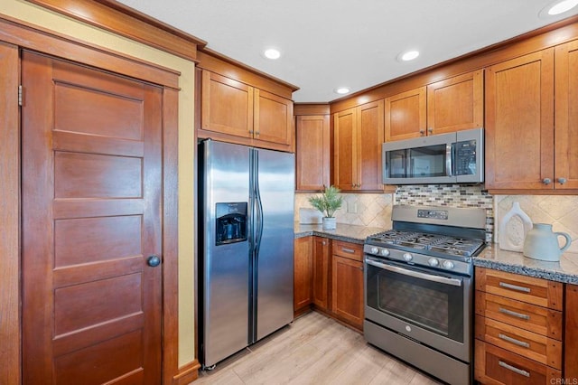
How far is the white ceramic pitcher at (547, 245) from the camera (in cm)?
164.1
